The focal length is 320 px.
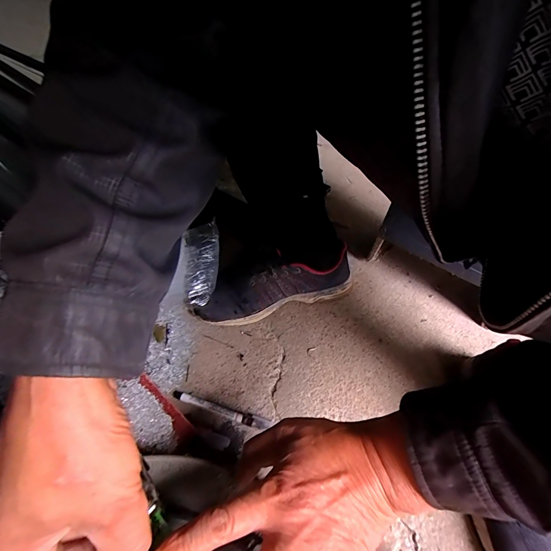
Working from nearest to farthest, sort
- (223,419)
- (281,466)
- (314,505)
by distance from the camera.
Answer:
(314,505) → (281,466) → (223,419)

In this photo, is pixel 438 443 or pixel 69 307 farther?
pixel 438 443

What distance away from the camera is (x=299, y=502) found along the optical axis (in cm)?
22.2

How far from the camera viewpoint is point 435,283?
2.124 feet

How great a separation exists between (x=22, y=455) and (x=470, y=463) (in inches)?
9.89

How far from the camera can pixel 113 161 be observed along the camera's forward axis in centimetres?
17.5

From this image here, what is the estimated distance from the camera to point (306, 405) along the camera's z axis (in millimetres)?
445

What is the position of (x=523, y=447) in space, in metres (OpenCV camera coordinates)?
(0.142, 0.098, 0.182)

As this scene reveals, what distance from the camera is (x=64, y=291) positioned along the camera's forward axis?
0.160 m

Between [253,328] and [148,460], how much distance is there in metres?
0.259

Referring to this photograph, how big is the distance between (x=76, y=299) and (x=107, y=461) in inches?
3.39

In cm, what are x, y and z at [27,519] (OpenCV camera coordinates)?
(-12.0, 11.8, 15.5)

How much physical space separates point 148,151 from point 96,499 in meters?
0.187

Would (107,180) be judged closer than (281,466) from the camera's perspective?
Yes

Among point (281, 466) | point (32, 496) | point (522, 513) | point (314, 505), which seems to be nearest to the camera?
point (32, 496)

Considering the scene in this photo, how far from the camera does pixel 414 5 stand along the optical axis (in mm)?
104

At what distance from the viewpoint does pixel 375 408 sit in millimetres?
452

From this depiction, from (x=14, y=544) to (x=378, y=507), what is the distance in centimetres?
22.1

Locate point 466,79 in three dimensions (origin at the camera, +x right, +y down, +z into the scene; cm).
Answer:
(6.3, -6.5, 10.5)

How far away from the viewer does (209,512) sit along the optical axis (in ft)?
0.720

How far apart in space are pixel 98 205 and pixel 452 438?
0.845 feet

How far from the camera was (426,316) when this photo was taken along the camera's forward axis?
58.5 cm

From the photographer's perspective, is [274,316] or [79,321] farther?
[274,316]
